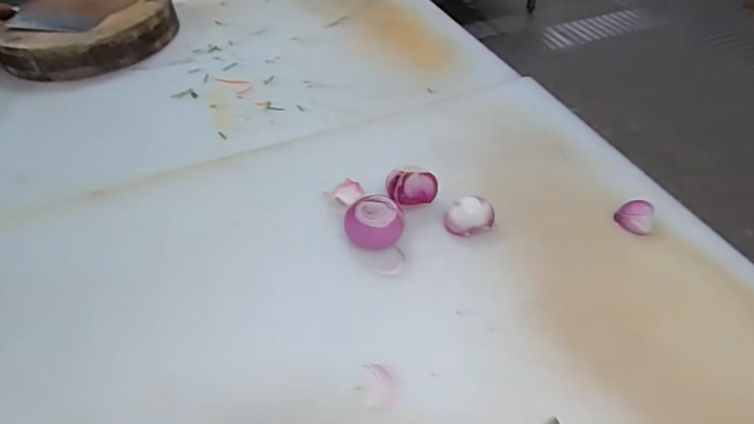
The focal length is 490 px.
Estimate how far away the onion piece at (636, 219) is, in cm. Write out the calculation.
Edges: (613, 217), (653, 217)
True span ≈ 5.7 cm
Apparent span = 653 - 613 = 40 px
Distance from the camera = focal length * true span / apparent span = 490 * 5.7 / 40 = 69.8 cm
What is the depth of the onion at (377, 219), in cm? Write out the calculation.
Edges: (343, 222), (404, 222)
True span ≈ 8.7 cm
Apparent span = 404 - 343 = 61 px
Distance from the camera = focal length * true span / apparent span = 490 * 8.7 / 61 = 69.9 cm
